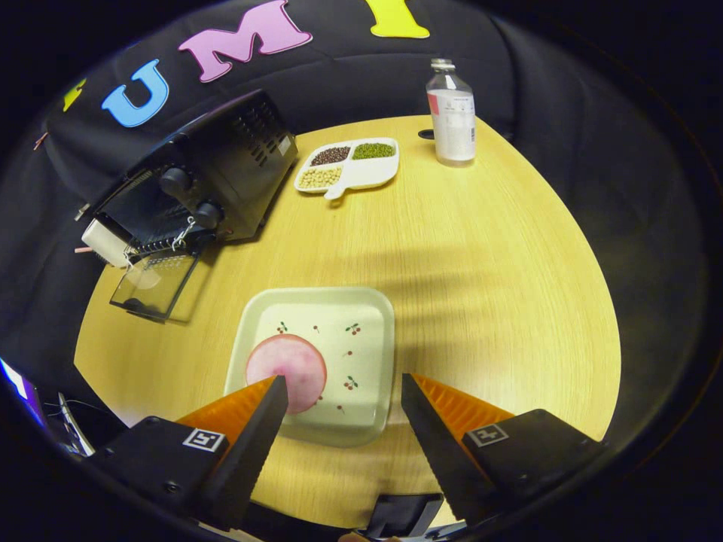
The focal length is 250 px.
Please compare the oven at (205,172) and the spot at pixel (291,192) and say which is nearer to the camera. oven at (205,172)
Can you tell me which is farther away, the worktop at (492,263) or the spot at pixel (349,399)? worktop at (492,263)
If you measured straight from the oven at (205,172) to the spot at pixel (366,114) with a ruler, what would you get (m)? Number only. 0.569
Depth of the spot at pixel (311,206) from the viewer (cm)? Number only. 33.3
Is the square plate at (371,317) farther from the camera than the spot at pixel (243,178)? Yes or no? No
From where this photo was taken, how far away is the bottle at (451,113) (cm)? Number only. 24.2
